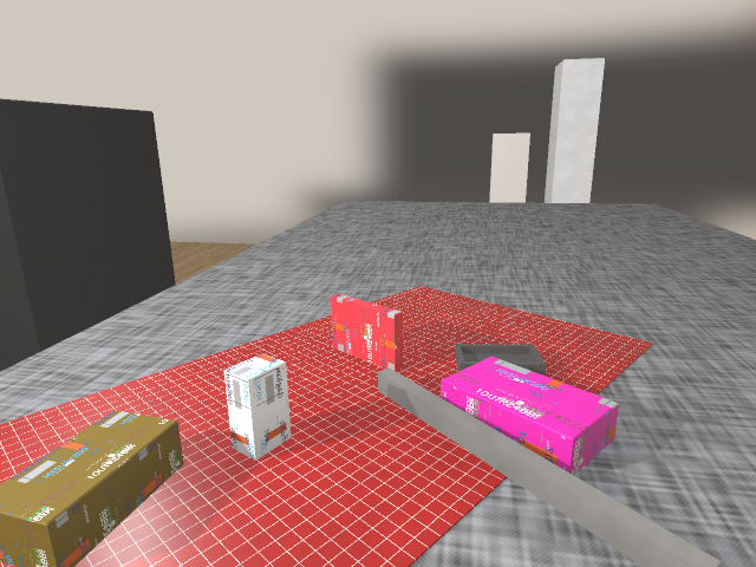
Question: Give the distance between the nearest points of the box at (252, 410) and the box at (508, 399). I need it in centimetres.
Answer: 11

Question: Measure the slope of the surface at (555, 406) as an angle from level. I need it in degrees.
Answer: 0

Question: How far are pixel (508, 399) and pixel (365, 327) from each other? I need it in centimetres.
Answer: 16

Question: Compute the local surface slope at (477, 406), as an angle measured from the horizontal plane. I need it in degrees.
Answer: 90

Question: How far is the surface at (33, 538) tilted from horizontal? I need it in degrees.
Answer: 90

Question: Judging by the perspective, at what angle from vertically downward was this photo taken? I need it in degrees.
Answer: 74

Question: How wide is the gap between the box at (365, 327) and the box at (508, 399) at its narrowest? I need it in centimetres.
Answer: 7

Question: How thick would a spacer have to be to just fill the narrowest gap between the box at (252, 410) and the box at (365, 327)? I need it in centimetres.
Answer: 13

